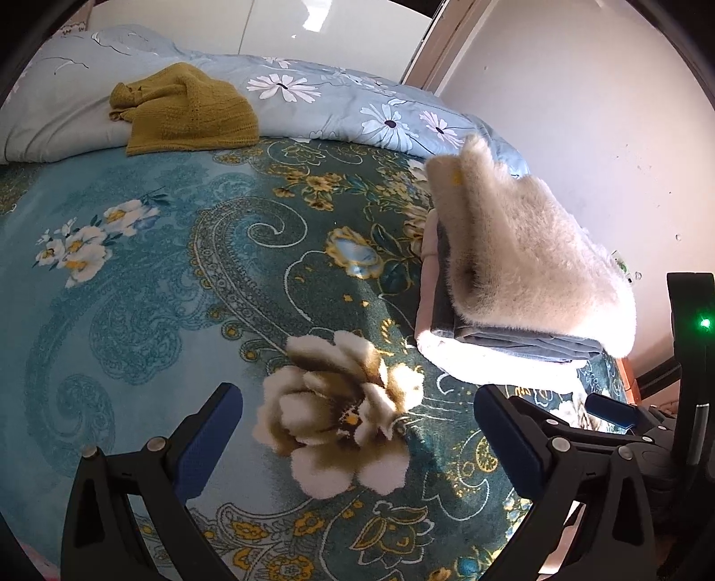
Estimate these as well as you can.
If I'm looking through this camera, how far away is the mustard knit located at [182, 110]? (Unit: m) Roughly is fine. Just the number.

0.33

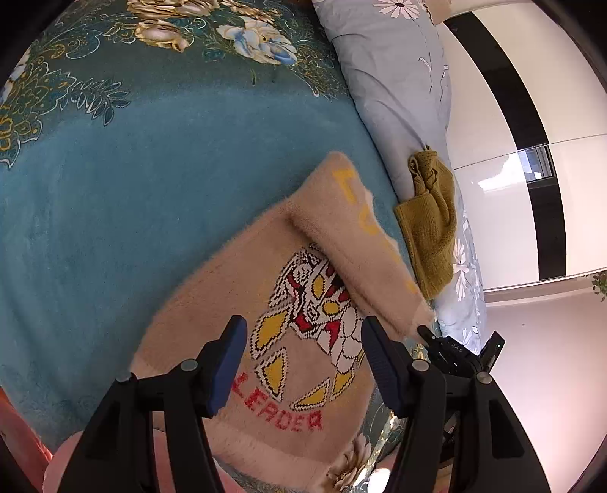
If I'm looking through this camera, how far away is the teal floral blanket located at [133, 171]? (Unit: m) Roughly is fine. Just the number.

0.17

